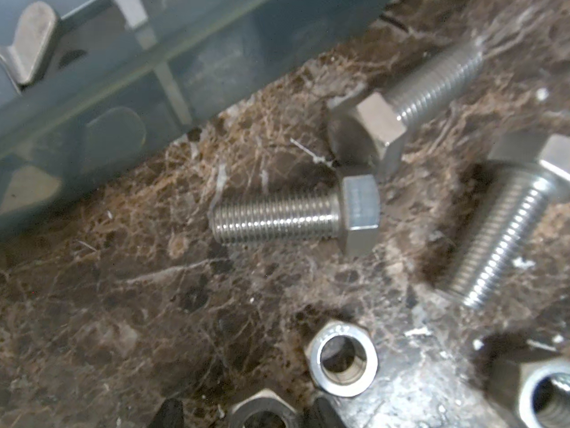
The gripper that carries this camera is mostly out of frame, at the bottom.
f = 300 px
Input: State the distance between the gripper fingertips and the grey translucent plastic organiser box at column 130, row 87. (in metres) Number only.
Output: 0.092
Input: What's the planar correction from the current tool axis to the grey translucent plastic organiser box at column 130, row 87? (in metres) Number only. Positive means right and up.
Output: -0.027, 0.087
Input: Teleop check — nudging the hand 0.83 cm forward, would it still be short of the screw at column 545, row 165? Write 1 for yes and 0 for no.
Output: 1
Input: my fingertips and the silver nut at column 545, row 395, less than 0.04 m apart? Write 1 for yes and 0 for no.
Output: 0
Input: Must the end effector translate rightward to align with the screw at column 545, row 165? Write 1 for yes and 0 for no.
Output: 1
